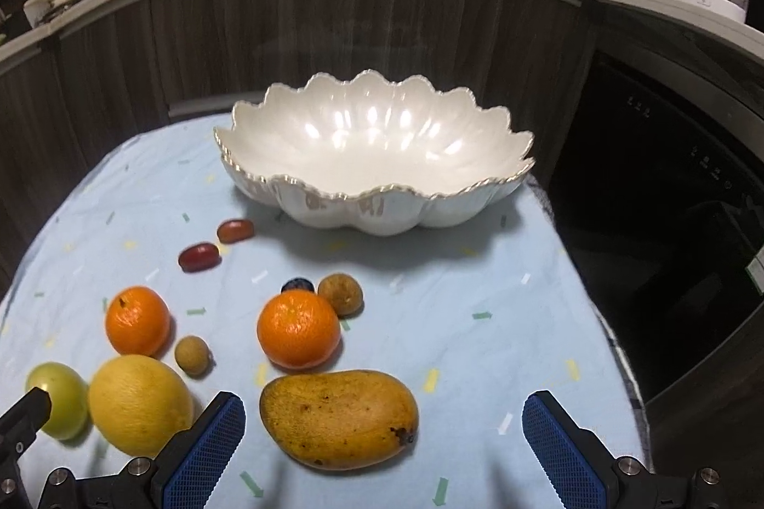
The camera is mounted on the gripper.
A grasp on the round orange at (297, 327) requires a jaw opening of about 4 cm.
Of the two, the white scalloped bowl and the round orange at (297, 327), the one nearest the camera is the round orange.
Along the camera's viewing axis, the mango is 14 cm out.
